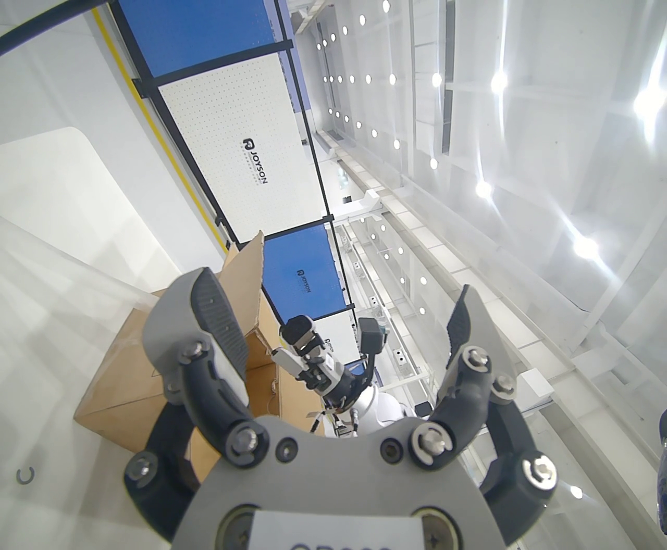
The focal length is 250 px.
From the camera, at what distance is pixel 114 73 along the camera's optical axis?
1.442m

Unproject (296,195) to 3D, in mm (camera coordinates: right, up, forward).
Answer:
(-439, 807, 2489)

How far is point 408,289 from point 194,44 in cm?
700.9

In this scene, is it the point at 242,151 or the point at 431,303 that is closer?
the point at 242,151

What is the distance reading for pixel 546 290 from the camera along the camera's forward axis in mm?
4496

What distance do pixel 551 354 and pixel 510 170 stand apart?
365.3 centimetres

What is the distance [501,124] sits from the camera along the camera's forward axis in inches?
164.43

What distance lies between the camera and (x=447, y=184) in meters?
5.851

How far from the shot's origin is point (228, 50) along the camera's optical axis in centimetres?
172.5

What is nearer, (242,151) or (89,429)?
(89,429)

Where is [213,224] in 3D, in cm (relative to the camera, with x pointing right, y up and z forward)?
(-124.4, 50.4, 241.9)

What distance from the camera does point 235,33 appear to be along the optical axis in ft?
5.502

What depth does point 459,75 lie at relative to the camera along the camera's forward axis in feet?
14.707

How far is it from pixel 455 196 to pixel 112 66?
6.045m

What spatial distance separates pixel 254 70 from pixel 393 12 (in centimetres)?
555.2

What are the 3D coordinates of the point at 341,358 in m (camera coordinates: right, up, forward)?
(0.028, -1.444, 4.328)

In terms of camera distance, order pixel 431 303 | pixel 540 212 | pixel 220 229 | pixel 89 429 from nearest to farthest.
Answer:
pixel 89 429 → pixel 220 229 → pixel 540 212 → pixel 431 303

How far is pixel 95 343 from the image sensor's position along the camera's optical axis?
1.113ft

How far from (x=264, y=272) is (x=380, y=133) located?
641.5cm

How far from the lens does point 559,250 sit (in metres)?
4.055

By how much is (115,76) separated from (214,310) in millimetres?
2320

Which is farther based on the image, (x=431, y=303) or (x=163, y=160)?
(x=431, y=303)

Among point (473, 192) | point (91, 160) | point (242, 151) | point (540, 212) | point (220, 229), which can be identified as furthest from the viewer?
point (473, 192)
